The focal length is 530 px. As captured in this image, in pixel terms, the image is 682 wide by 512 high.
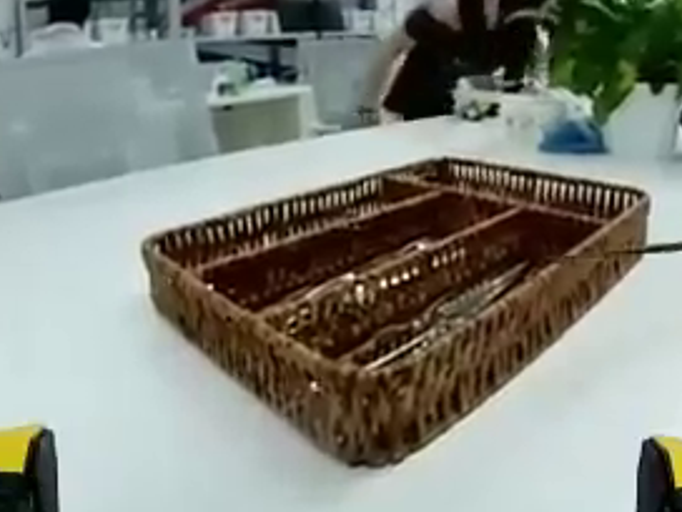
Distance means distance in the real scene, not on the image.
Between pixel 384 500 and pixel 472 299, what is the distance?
174mm

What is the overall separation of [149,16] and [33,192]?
4.971m

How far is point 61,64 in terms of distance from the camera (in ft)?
2.940

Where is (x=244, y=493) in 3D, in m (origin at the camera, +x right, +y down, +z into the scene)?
(-0.042, 0.104, 0.211)

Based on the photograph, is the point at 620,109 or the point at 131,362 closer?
the point at 131,362

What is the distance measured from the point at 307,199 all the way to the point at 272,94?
295.6 centimetres

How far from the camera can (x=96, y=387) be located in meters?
0.286

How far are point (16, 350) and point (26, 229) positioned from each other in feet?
1.138

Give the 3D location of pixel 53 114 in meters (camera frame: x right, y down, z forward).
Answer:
(-0.556, -0.256, 0.886)

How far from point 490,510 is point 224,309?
16.4 centimetres

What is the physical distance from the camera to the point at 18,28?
4.203 meters

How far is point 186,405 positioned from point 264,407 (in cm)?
4.3

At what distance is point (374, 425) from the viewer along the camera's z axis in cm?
21.6

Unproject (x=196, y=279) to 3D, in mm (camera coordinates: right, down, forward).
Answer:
(-84, 15, 302)

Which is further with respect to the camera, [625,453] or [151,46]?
[151,46]

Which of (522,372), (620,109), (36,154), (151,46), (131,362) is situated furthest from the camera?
(151,46)

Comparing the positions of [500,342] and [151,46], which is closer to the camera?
[500,342]

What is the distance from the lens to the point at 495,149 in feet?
2.913

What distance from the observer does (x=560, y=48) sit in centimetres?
73.6

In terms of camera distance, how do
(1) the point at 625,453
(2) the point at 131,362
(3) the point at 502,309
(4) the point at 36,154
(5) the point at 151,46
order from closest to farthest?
(1) the point at 625,453 → (3) the point at 502,309 → (2) the point at 131,362 → (4) the point at 36,154 → (5) the point at 151,46

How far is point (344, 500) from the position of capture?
0.206 meters

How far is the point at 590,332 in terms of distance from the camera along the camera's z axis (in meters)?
0.307

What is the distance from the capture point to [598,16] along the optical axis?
26.29 inches
